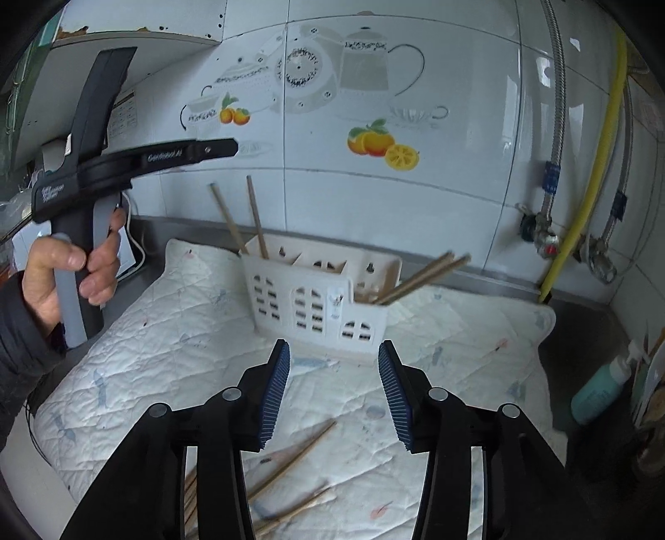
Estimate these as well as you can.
line length the white slotted utensil caddy located at (316, 299) to the quilted mat located at (175, 332)	10.3 in.
the quilted mat located at (175, 332) camera distance	14.5 in.
nearest pick (point (488, 327), the white slotted utensil caddy located at (316, 299))	The white slotted utensil caddy located at (316, 299).
point (163, 213) z-depth	19.8 in.
point (158, 175) depth	17.6 in.
